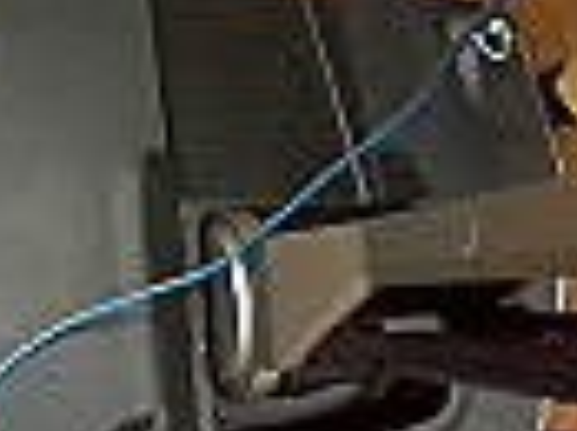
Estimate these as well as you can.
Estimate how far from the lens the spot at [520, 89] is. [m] around 0.64 m
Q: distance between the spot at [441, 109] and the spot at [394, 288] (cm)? around 33 cm
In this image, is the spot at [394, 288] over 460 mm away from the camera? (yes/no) no
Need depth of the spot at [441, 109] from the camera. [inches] around 23 in
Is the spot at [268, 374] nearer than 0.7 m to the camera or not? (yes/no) yes
